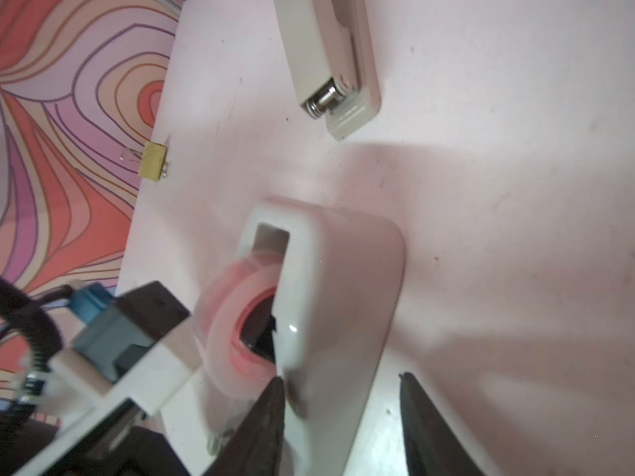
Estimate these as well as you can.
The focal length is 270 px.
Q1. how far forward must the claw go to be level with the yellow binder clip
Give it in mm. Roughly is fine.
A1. 341

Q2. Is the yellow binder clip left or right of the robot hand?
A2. left

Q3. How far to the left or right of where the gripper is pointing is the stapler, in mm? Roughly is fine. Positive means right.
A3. -8

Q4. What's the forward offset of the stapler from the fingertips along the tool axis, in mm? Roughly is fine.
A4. 77

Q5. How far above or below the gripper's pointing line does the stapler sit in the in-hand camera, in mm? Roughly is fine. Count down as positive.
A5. -97

